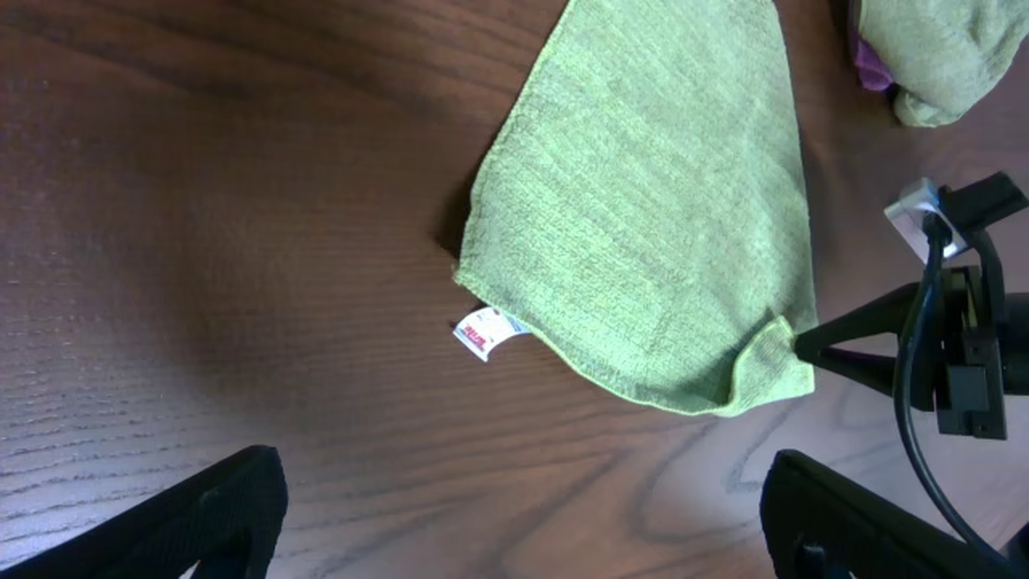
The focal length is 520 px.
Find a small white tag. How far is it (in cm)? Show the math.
Location: (487, 327)
Opposite edges: (472, 349), (506, 315)
Apparent size = sqrt((506 - 472)^2 + (349 - 315)^2) = 48 px
Physical size ≈ 2.4 cm
Distance = focal length * physical size / apparent size = 520 * 2.4 / 48 = 26.0 cm
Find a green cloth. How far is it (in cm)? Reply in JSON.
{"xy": [637, 248], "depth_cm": 30.7}
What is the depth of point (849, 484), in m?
0.077
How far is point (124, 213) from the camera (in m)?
0.178
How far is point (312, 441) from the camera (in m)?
0.211
